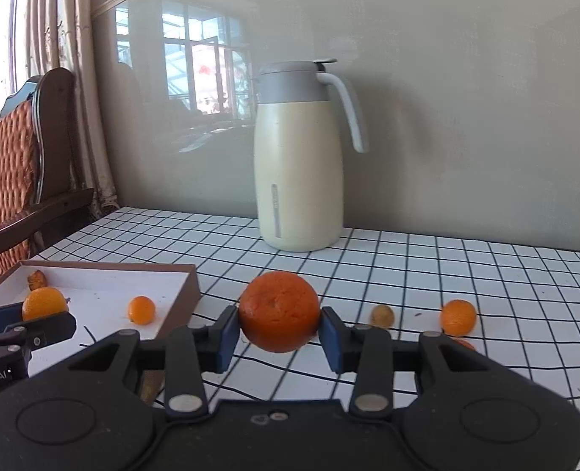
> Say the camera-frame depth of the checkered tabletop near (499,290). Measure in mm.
337 mm
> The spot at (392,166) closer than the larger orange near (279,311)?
no
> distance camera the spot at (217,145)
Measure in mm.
607 mm
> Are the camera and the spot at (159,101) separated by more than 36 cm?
yes
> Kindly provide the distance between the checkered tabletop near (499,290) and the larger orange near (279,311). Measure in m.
0.347 m
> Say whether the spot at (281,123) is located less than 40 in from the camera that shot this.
yes
